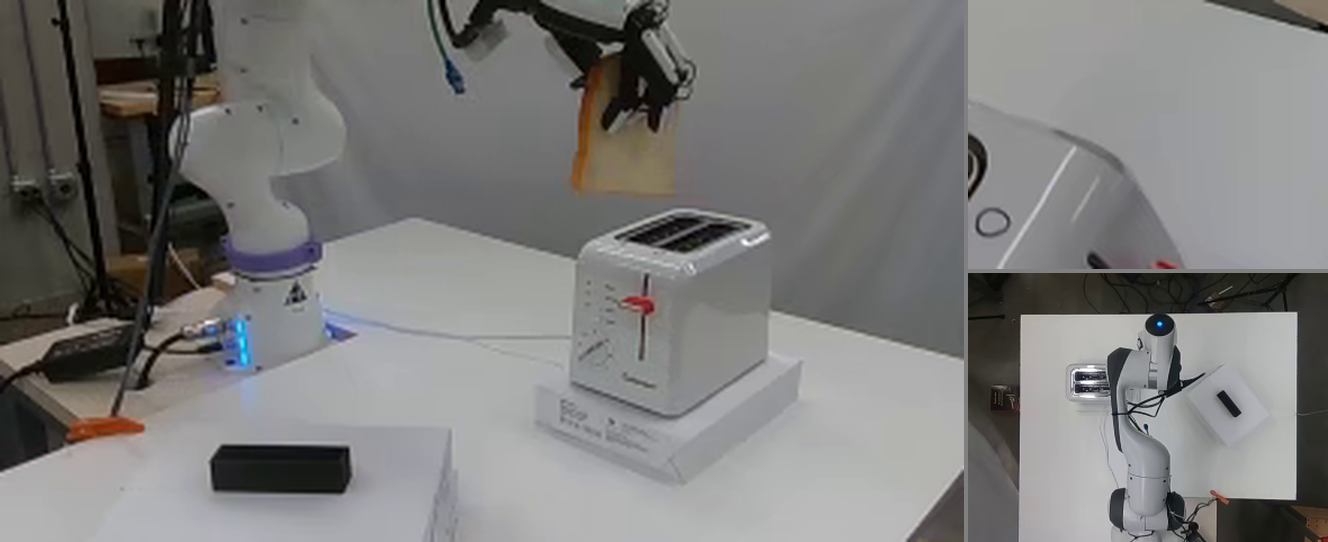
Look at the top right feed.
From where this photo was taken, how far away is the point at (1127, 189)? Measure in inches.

13.0 inches.

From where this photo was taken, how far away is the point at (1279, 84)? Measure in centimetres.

60.5 centimetres.

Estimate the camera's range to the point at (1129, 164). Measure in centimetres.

60.1 centimetres.

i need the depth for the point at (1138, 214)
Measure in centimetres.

33.9 centimetres.

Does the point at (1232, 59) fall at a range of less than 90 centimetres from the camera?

Yes.

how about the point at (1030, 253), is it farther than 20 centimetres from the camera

Yes.

